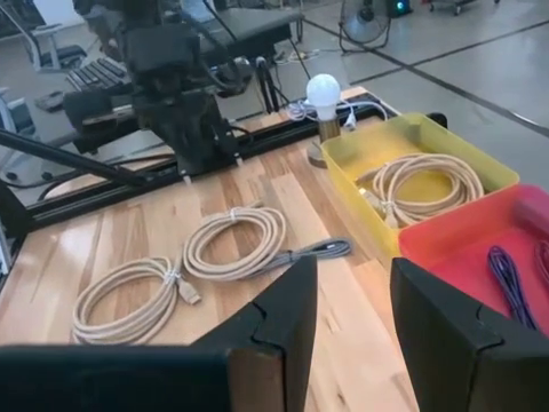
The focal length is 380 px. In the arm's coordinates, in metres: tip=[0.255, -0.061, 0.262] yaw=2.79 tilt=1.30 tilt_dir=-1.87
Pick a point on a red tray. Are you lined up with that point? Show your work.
Red tray: pixel (518, 216)
Where the gripper would land, going straight down: below the image
Error right in the image ≈ 0.196 m
Error up in the image ≈ 0.294 m
Image right, in the arm's axes = (cos(yaw), sin(yaw)) = (cos(2.79), sin(2.79)) = (-0.939, 0.344)
Image up, in the arm's axes = (-sin(yaw), cos(yaw)) = (-0.344, -0.939)
Move = error right × image right + error up × image up = 0.196 × (-0.939, 0.344) + 0.294 × (-0.344, -0.939) = (-0.285, -0.209) m
Target = tip + move = (0.255, -0.061) + (-0.285, -0.209) = (-0.030, -0.270) m
Length of the move = √((-0.285)² + (-0.209)²) = 0.353 m
Lined up (within 0.02 m)? 0.353 ≥ 0.02, so no
